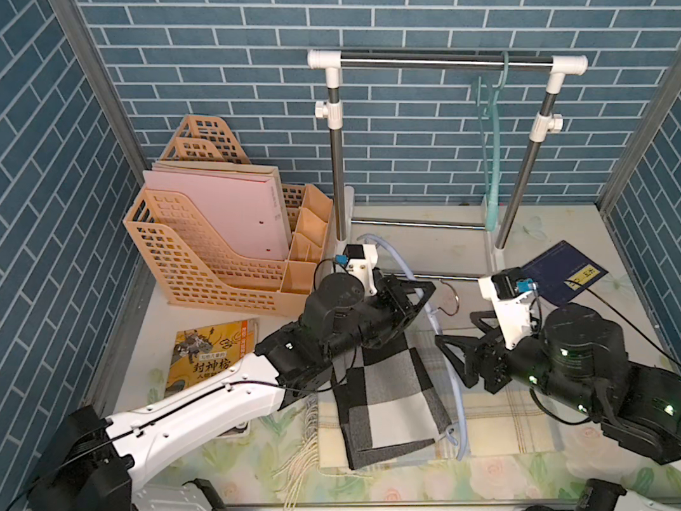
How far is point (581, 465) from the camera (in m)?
0.830
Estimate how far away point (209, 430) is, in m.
0.487
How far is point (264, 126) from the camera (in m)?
1.085
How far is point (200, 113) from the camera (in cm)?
104.2
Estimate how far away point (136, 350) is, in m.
0.976
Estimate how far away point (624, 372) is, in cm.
49.0
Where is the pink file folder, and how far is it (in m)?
(247, 216), 0.923 m
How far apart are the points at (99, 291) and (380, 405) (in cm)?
64.3
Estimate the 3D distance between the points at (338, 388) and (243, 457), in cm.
20.6
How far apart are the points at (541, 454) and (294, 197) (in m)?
0.785
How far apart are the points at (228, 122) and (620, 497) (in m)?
0.996
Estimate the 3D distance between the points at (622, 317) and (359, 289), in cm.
34.2
